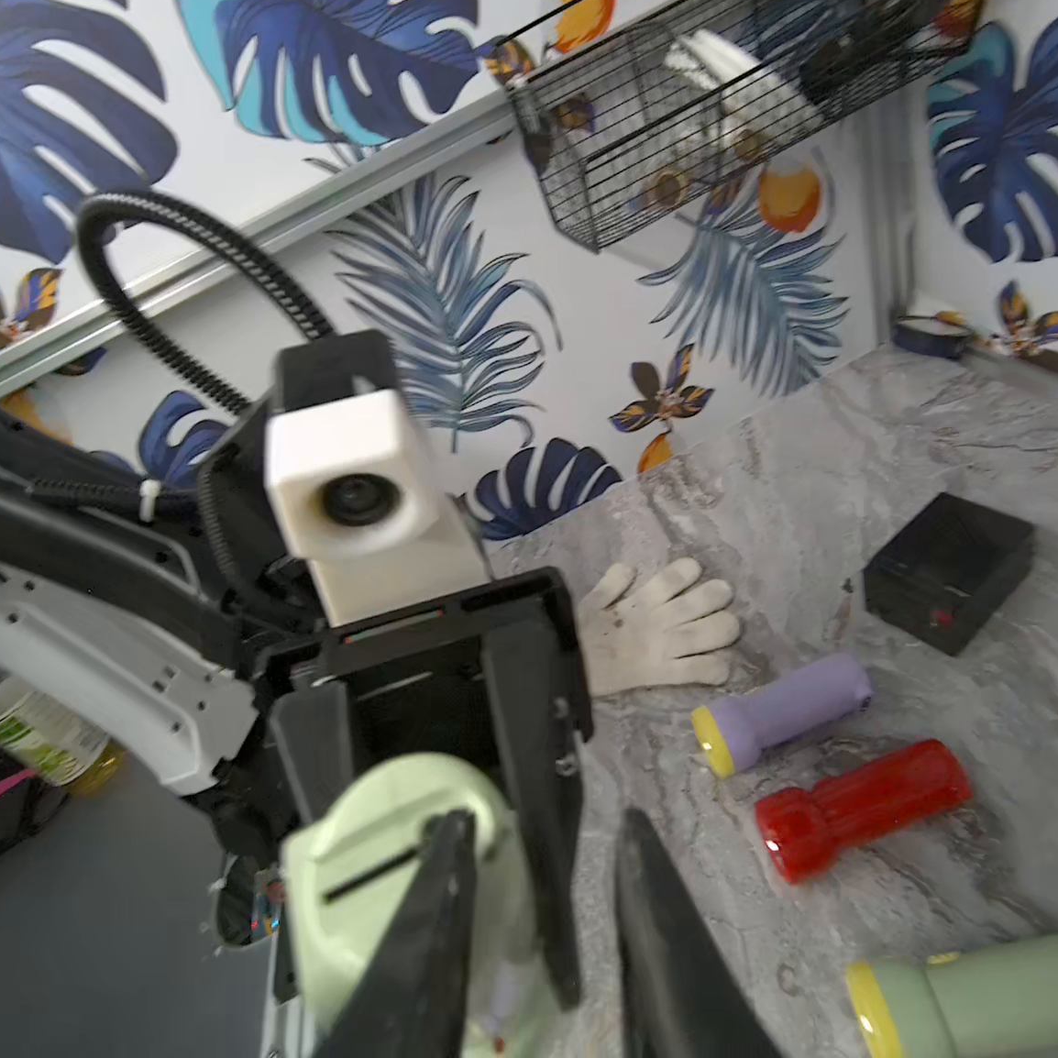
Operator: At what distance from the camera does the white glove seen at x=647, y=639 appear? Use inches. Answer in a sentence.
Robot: The white glove seen at x=647, y=639 lies at roughly 21.8 in from the camera.
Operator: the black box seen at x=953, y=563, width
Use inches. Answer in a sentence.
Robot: The black box seen at x=953, y=563 measures 4.3 in across.
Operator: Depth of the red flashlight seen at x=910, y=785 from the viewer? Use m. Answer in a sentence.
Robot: The red flashlight seen at x=910, y=785 appears at a camera distance of 0.365 m.
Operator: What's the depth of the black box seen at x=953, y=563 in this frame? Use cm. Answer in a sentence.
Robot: Looking through the camera, the black box seen at x=953, y=563 is about 44.4 cm away.
